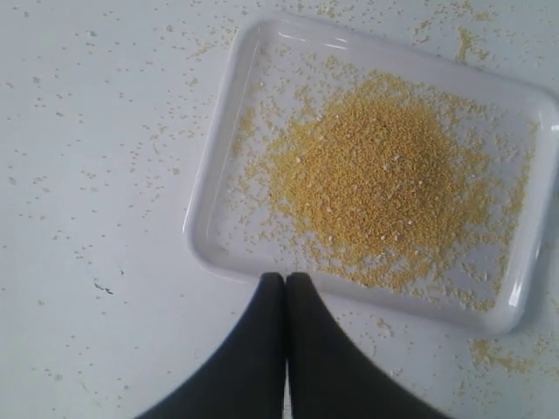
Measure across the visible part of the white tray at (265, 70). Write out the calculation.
Real span ≈ 26.2 cm
Opposite edges: (209, 134), (544, 215)
Span in the image = √((544 - 209)² + (215 - 134)²) = 345 px
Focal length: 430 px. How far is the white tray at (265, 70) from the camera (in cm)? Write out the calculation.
Depth = focal length × real span / span in the image = 430 × 26.2 / 345 = 32.7 cm
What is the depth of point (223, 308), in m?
0.314
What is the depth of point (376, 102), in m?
0.321
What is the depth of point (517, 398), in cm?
33.7
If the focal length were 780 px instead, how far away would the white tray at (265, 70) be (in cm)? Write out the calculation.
Depth = focal length × real span / span in the image = 780 × 26.2 / 345 = 59.2 cm
